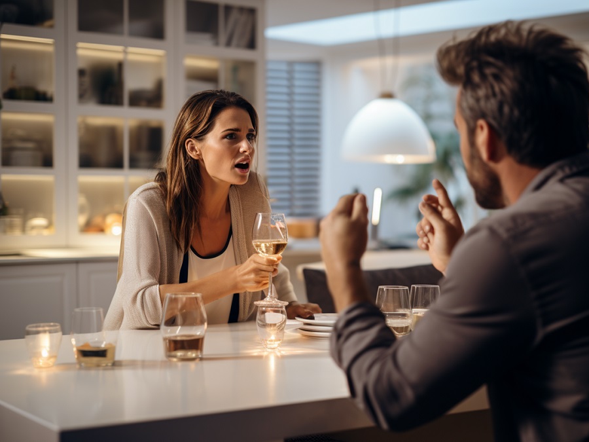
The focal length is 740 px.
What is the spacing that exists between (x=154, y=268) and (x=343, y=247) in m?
1.09

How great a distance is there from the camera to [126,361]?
59.6 inches

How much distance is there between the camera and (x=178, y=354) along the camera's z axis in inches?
58.8

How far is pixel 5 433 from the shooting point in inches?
46.6

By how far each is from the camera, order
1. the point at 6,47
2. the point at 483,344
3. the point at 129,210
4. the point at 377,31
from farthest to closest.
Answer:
the point at 377,31
the point at 6,47
the point at 129,210
the point at 483,344

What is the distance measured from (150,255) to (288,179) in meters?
4.88

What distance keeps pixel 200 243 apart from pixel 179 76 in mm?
2428

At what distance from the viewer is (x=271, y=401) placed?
121 cm

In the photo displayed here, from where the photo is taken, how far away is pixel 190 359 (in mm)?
1501

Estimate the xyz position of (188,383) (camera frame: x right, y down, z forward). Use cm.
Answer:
(-19, 29, 132)

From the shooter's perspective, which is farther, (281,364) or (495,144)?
(281,364)

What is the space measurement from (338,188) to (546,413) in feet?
19.9

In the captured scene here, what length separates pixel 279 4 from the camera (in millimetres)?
5071

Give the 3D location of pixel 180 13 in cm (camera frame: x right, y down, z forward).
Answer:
(-69, -125, 448)

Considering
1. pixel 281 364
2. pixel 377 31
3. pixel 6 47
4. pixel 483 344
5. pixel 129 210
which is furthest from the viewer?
pixel 377 31

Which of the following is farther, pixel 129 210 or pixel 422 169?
pixel 422 169

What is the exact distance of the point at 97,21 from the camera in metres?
4.27

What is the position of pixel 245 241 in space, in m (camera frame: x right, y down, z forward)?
(-0.16, 0.07, 2.40)

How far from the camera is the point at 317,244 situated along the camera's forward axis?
495 cm

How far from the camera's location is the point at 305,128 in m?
6.99

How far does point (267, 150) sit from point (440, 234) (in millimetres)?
5284

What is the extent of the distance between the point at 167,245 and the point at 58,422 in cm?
113

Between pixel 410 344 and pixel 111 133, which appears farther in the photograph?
pixel 111 133
